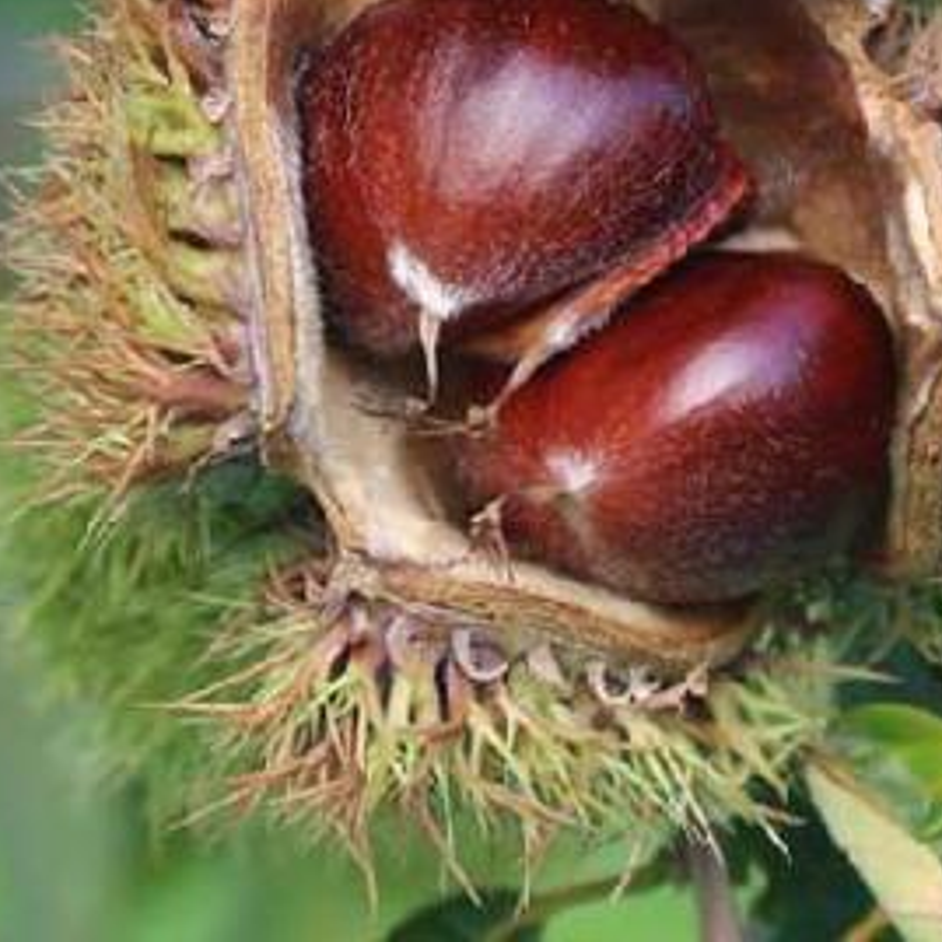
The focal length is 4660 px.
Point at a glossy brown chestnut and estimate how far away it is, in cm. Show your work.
Location: (502, 159)
Opposite edges: (306, 194), (712, 120)
Size in the image = √((712 - 306)² + (194 - 120)²) = 413 px
Real size ≈ 2.8 cm
Distance from the camera = focal length × real size / size in the image = 4660 × 2.8 / 413 = 31.6 cm
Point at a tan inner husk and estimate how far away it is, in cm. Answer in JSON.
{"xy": [761, 96], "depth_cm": 32.9}
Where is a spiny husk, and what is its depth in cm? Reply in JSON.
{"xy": [852, 134], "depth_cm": 32.2}
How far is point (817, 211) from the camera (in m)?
0.326
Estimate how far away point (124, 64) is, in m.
0.309
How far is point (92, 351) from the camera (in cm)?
30.2
